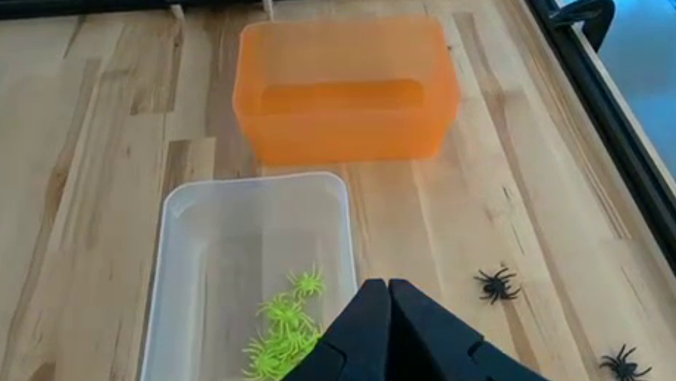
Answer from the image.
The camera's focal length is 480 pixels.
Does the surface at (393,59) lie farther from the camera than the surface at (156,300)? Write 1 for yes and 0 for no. 1
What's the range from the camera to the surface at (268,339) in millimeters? The camera sees the surface at (268,339) at a depth of 335 mm.
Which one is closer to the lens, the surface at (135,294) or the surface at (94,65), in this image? Looking at the surface at (135,294) and the surface at (94,65), the camera sits closer to the surface at (135,294).
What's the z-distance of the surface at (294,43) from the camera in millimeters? From the lens, the surface at (294,43) is about 472 mm away.
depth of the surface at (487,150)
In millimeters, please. The scene depth at the surface at (487,150) is 442 mm.
